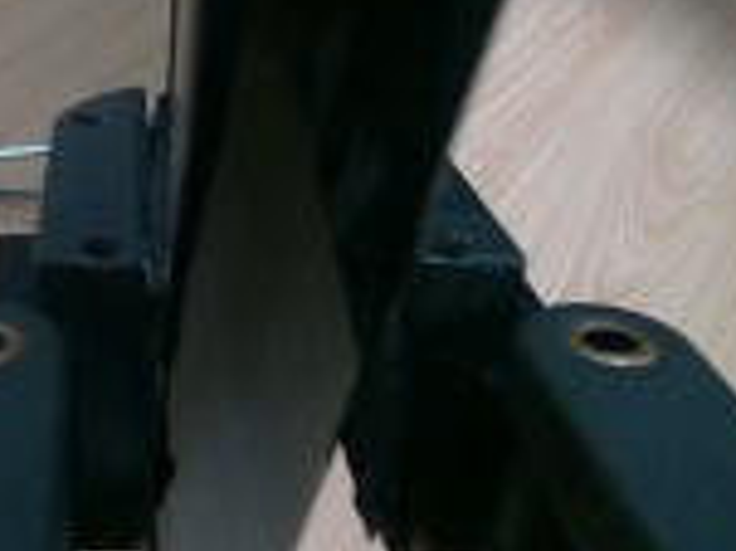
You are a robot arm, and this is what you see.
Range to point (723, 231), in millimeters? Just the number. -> 424
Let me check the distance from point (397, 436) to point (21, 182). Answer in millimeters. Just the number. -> 215
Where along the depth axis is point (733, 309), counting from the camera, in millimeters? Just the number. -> 401
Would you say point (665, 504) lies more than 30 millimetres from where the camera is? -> yep
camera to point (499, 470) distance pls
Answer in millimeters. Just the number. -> 89
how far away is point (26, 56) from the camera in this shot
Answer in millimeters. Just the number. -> 303
